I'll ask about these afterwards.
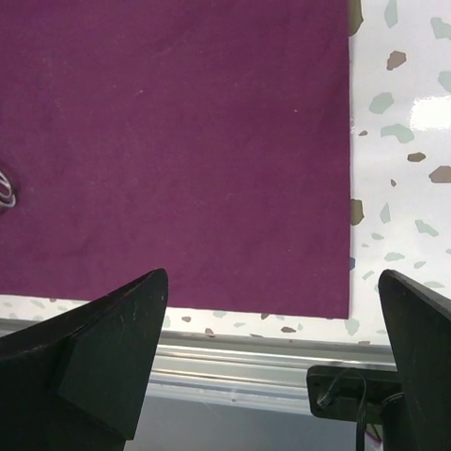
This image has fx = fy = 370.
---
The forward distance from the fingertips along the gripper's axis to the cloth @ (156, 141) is 12.6 cm.
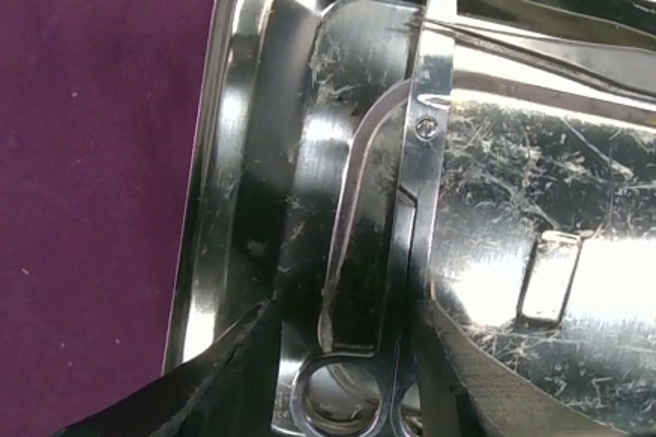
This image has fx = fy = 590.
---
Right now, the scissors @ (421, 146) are 4.4 cm from the gripper tips.
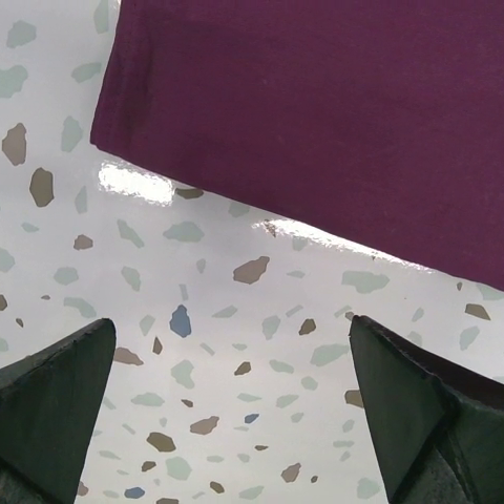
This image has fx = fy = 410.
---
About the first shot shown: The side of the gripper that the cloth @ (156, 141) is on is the left.
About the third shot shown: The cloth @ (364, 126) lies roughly 11.3 cm from the fingertips.
